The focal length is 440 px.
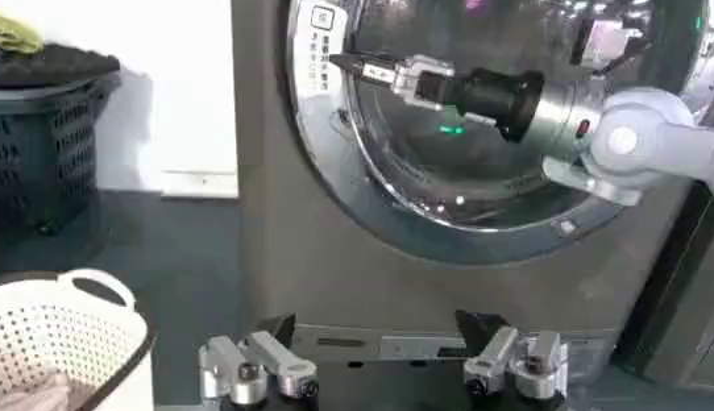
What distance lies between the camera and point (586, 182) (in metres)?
0.41

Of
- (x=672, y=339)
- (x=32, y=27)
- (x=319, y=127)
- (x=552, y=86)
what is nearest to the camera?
(x=552, y=86)

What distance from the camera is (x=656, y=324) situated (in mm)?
764

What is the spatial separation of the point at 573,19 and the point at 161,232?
102.9cm

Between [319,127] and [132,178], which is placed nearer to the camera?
[319,127]

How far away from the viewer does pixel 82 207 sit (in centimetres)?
118.5

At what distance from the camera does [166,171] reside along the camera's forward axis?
1302mm

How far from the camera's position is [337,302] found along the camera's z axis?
66.8 cm

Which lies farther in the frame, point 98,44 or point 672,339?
point 98,44

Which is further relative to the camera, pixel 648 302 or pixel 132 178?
pixel 132 178

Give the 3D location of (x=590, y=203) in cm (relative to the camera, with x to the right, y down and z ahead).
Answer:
(33.2, -0.3, 61.3)

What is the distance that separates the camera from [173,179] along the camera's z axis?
4.313ft

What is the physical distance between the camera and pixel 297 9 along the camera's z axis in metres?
0.48

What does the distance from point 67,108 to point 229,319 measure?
625 millimetres

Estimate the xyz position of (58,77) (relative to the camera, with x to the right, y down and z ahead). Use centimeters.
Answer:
(-62.8, -27.0, 91.8)

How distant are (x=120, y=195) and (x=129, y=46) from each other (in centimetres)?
42.7

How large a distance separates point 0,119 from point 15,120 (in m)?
0.02

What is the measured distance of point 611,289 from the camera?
720mm

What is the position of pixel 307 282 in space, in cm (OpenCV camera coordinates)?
(-7.4, 11.6, 65.2)

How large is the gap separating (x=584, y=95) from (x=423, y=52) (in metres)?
0.25

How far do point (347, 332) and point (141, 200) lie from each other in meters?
0.88

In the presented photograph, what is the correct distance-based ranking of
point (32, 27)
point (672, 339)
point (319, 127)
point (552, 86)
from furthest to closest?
point (32, 27) > point (672, 339) > point (319, 127) > point (552, 86)

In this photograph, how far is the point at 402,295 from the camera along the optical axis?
2.199ft
